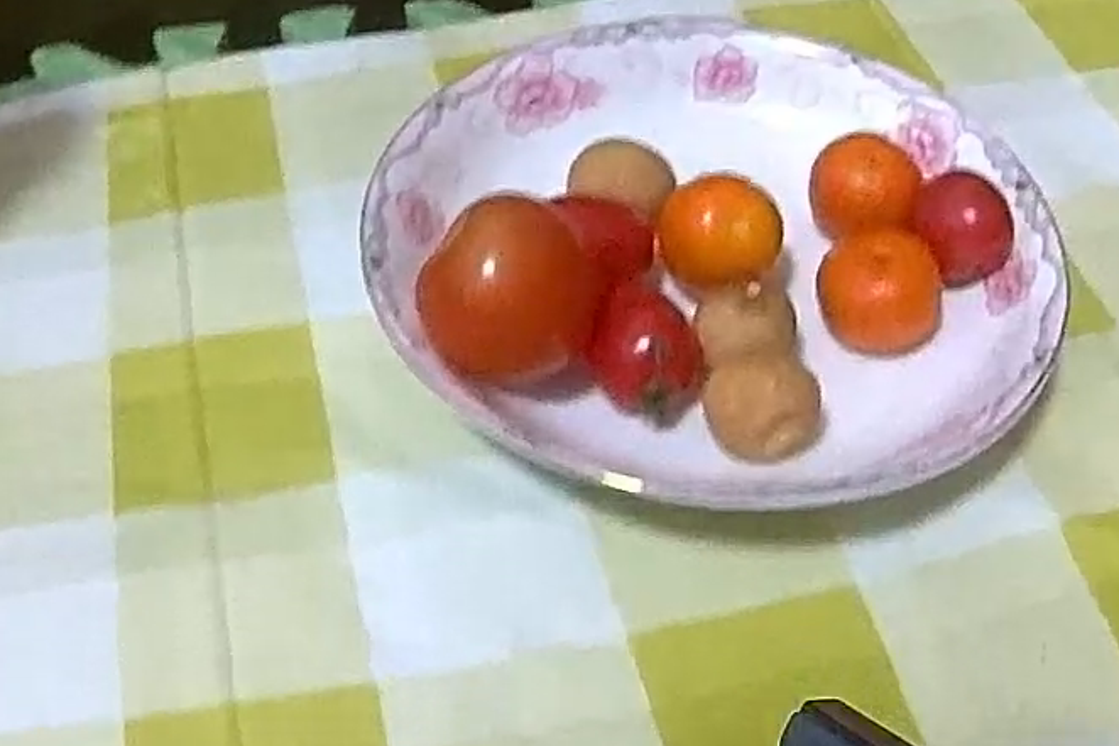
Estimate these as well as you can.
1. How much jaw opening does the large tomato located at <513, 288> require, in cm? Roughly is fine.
4
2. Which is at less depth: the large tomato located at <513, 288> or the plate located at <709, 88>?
large tomato
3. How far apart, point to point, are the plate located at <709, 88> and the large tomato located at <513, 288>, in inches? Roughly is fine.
5
